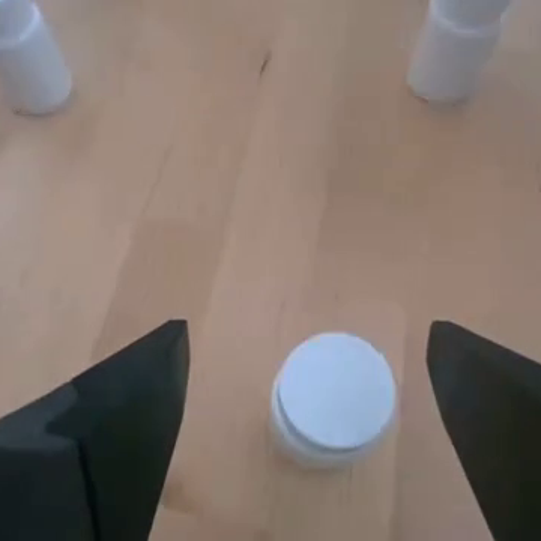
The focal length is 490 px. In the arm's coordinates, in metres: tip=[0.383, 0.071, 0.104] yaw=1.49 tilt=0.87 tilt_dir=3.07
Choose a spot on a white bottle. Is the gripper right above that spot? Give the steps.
White bottle: at (5, 24)
Spot straight below the gripper: (296, 403)
Gap right in the image ~ -0.136 m
Gap up in the image ~ 0.185 m
Image right, in the arm's axes = (cos(yaw), sin(yaw)) = (cos(1.49), sin(1.49)) = (0.081, 0.997)
Image up, in the arm's axes = (-sin(yaw), cos(yaw)) = (-0.997, 0.081)
Move = gap right * image right + gap up * image up = -0.136 * (0.081, 0.997) + 0.185 * (-0.997, 0.081) = (-0.195, -0.121) m
Goal = tip + move = (0.383, 0.071) + (-0.195, -0.121) = (0.188, -0.050) m
Distance to move = sqrt((-0.195)**2 + (-0.121)**2) = 0.229 m
Lined up (within 0.02 m)? 0.229 >= 0.02, so no
